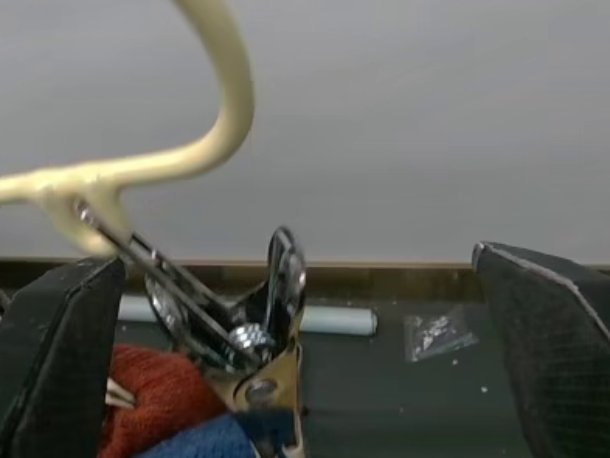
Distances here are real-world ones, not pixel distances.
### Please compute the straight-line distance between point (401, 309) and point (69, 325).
103.4 cm

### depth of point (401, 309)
108.4 cm

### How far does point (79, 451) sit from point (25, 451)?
1.8 cm

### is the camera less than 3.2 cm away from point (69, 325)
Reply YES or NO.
NO

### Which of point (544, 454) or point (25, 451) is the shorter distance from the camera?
point (25, 451)

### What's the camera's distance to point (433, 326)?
106.1 cm

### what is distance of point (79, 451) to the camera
7.9 cm

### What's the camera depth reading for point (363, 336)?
105.1 cm

